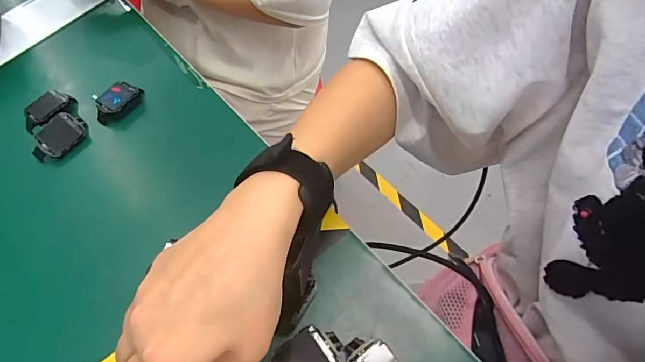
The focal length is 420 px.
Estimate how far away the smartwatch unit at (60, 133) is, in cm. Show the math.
Endpoints: (34, 156), (82, 119)
Actual span ≈ 5.9 cm
Span in the image = √((82 - 34)² + (156 - 119)²) = 61 px
Distance = focal length · actual span / span in the image = 420 · 5.9 / 61 = 40.6 cm
